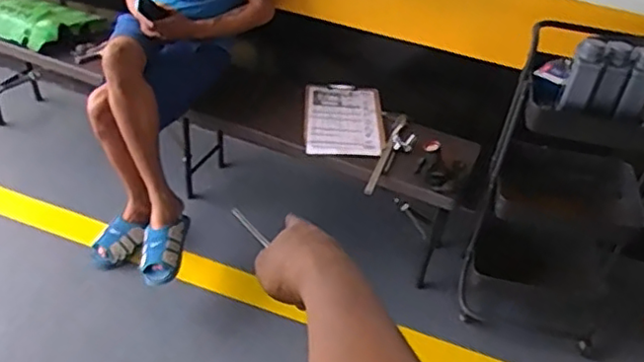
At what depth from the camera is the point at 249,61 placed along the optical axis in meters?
2.129

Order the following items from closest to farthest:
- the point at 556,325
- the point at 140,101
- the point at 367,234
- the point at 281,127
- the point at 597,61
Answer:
the point at 597,61 → the point at 140,101 → the point at 556,325 → the point at 367,234 → the point at 281,127

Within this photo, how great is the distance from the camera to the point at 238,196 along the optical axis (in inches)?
83.91

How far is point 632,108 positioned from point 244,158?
1206mm

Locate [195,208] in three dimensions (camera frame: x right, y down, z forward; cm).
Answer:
(-40.8, 8.9, 203.9)

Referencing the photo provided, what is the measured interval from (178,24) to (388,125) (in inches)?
24.99

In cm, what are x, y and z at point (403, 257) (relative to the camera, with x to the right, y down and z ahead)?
(24.7, 23.4, 190.6)

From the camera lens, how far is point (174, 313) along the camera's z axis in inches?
66.00

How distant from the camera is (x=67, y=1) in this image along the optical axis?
2.165 m

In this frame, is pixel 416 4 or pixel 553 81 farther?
pixel 416 4

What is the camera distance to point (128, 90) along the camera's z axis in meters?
1.552

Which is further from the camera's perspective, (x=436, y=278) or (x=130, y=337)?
(x=436, y=278)

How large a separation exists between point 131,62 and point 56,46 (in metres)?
0.507

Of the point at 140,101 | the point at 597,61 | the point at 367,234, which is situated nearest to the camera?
the point at 597,61

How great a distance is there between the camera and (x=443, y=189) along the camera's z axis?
163.6 centimetres

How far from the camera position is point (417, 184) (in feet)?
5.481

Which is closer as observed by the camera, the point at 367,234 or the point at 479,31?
the point at 479,31

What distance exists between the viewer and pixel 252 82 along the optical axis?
2.179m

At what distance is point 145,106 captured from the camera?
5.202ft

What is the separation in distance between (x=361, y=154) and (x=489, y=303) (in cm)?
54.0

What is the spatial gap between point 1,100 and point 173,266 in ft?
3.181

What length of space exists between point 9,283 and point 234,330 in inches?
25.55

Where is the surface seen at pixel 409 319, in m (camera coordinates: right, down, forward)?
(0.262, 0.414, 1.885)
